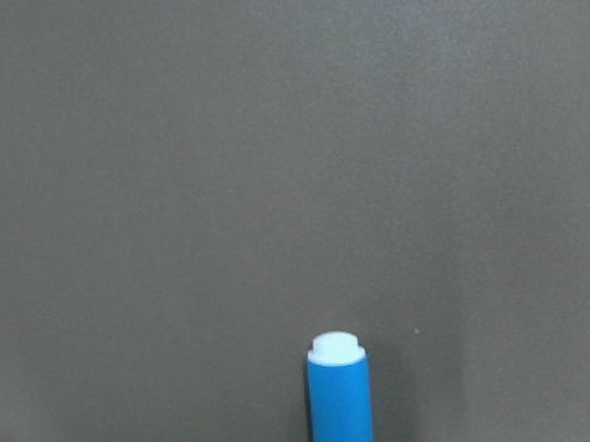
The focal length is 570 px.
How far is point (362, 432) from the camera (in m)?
0.144
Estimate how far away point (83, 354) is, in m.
0.160
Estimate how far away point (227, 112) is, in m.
0.164
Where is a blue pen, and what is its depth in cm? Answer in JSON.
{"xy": [339, 396], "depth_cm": 14.2}
